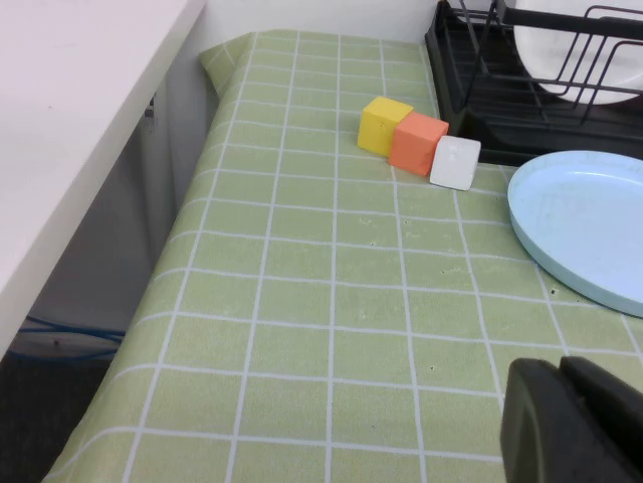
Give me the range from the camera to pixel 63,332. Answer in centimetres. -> 105.6cm.
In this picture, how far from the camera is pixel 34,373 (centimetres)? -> 120.4cm.
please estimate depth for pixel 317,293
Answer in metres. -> 0.402m.
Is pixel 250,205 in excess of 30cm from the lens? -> Yes.
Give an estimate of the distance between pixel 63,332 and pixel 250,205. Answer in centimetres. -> 72.2cm.
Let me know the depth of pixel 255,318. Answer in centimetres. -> 38.0cm.
